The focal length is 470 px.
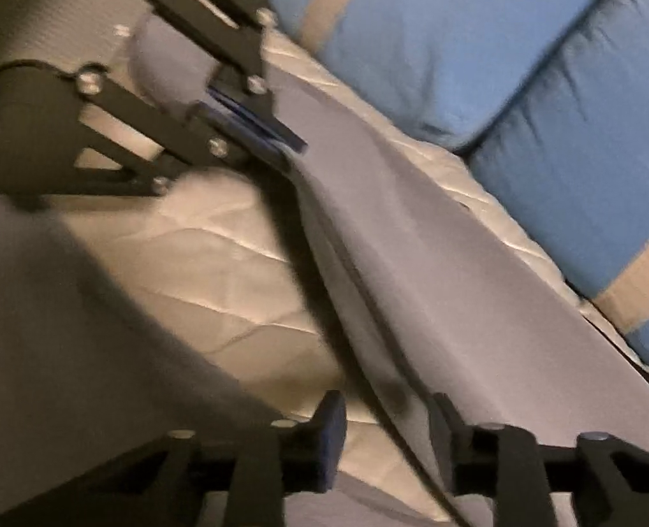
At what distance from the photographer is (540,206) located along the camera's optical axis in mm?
365

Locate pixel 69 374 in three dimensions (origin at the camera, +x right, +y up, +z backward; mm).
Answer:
(-85, -34, -136)

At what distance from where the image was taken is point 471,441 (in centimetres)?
9.2

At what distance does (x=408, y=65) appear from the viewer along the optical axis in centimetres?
40.1

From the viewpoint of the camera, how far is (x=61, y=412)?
12.6 centimetres

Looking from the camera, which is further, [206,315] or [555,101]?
[555,101]

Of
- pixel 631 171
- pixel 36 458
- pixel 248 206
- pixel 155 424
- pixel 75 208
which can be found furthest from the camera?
pixel 631 171

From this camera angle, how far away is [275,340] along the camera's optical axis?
0.203 meters

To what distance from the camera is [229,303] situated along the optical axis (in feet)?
0.673

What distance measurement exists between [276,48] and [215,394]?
394 millimetres

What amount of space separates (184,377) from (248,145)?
9.8cm

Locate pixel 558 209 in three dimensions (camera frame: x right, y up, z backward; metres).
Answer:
(0.191, 0.047, -0.356)

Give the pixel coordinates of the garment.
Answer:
[393,344]

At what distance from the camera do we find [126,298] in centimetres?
17.7

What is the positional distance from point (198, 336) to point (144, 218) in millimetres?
64

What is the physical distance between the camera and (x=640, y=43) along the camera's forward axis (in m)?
0.305

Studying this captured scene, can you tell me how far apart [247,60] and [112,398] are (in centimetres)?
13.2

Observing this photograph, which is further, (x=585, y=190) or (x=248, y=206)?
(x=585, y=190)
